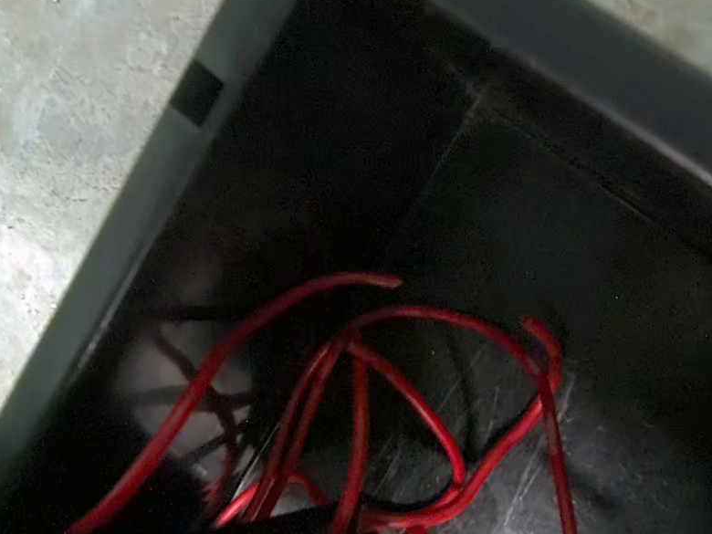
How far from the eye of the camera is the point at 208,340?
0.114 meters

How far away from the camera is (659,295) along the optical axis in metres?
0.127

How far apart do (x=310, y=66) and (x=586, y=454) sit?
9.9 centimetres

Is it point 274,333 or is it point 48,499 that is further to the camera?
point 274,333

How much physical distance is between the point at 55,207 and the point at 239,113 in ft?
0.467

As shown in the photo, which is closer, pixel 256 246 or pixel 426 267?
pixel 256 246

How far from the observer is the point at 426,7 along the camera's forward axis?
2.95 inches

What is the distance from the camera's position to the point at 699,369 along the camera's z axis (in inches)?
4.86

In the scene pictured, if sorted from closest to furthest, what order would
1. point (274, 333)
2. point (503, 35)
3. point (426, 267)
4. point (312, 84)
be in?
point (503, 35)
point (312, 84)
point (274, 333)
point (426, 267)

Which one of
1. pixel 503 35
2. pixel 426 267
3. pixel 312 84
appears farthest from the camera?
pixel 426 267

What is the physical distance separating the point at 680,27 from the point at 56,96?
0.599ft

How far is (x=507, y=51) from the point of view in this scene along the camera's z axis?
6.9 cm

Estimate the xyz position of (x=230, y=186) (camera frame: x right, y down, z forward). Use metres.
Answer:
(-0.018, -0.011, 0.095)

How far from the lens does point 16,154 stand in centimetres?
21.4

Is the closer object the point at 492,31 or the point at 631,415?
the point at 492,31

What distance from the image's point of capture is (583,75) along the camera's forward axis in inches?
2.58

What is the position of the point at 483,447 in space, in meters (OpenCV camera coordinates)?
(0.031, 0.040, 0.145)

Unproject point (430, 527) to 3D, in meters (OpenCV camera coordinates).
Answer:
(0.019, 0.059, 0.151)

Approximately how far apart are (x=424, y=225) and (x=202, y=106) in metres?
0.076

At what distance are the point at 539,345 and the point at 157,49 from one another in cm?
13.6

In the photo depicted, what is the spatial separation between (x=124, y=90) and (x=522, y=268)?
130mm

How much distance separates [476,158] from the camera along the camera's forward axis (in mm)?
144

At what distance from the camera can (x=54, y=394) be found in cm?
9.7
